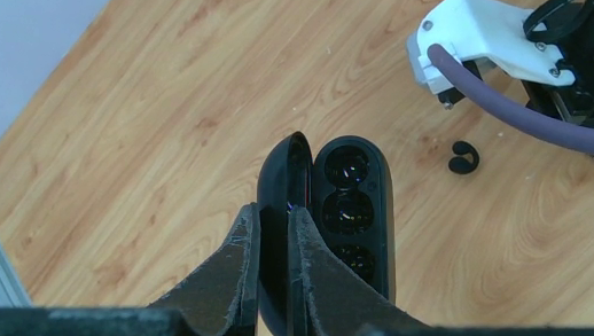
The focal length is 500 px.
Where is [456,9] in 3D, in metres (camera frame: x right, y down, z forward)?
(0.086, -0.085, 0.266)

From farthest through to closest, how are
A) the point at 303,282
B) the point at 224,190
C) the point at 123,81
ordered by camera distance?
the point at 123,81
the point at 224,190
the point at 303,282

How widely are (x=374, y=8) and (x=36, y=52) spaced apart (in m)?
0.415

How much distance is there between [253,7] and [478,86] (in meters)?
0.347

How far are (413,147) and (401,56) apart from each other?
0.280 ft

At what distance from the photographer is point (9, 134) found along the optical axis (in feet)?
2.071

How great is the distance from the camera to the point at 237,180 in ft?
1.589

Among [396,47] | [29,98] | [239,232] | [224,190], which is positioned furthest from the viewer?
[29,98]

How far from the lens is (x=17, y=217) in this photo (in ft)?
1.945

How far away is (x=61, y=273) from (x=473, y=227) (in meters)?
0.436

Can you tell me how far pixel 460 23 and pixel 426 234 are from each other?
19.5cm

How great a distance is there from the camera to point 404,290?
403mm

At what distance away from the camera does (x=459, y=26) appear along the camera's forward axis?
0.261m

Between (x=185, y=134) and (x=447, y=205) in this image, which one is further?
(x=185, y=134)

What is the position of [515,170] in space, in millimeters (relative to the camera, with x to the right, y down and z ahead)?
(170, 2, 390)

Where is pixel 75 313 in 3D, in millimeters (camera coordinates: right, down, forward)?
(-15, 10, 34)

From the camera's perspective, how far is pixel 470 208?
39.7cm

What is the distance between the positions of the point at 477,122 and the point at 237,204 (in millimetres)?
228

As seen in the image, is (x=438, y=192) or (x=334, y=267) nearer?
(x=334, y=267)

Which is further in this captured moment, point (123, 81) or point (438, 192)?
point (123, 81)

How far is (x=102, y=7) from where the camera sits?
0.615 metres

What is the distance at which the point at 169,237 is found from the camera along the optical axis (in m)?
0.502

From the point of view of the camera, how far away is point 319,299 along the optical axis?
3.19 inches
